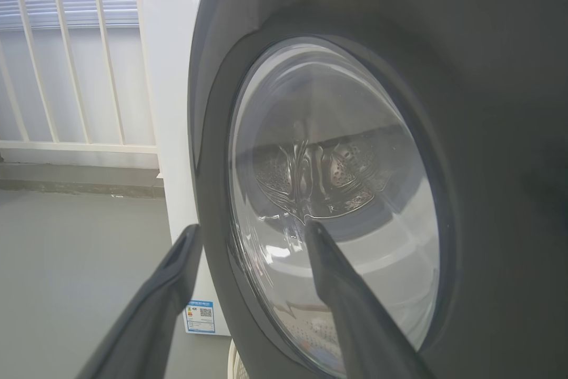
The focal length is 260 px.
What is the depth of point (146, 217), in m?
1.066
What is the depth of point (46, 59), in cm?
104.5
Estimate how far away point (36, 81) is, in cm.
107.5
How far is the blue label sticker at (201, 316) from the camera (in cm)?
57.6
